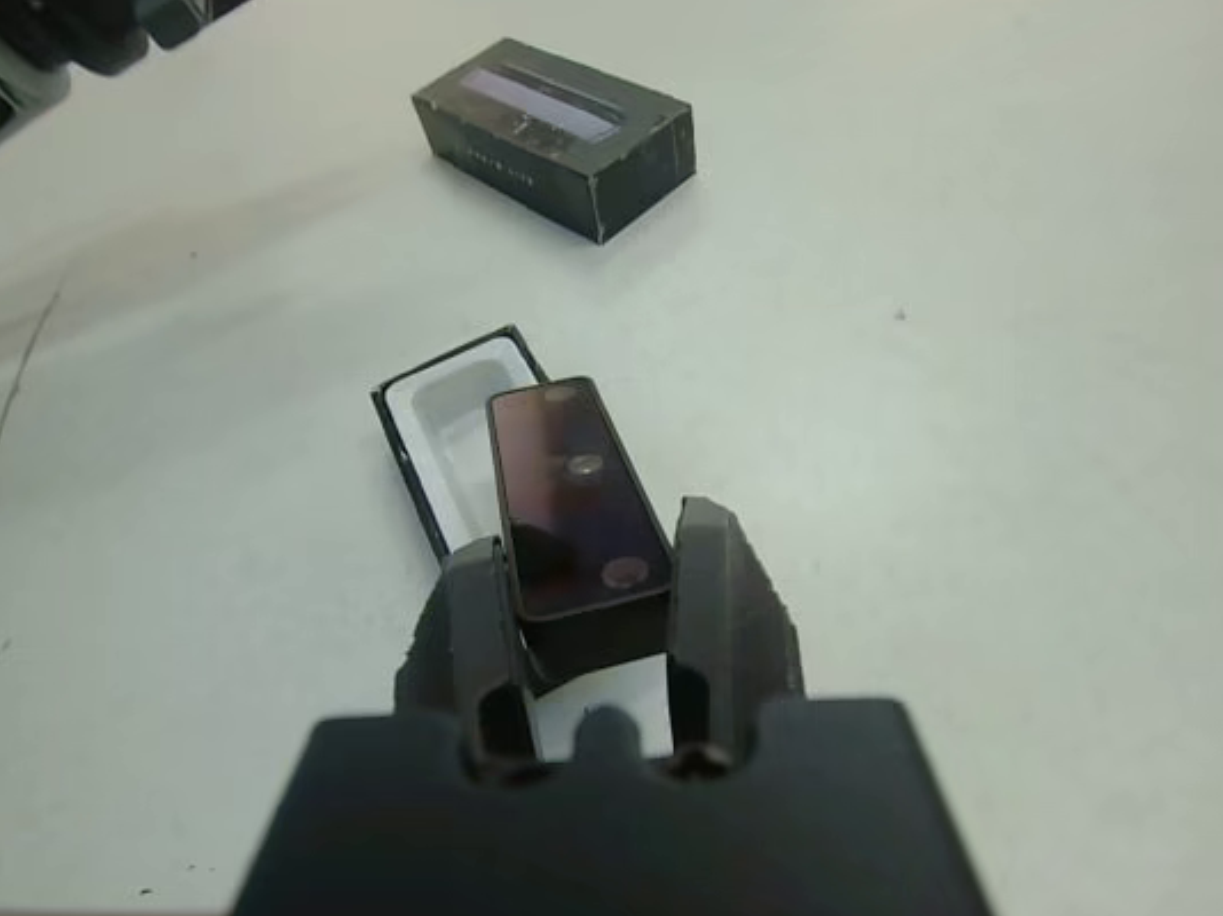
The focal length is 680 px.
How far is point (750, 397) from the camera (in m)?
0.21
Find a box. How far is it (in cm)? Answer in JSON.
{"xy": [571, 140], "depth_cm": 24.4}
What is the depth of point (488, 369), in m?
0.20
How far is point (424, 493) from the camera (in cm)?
18.3
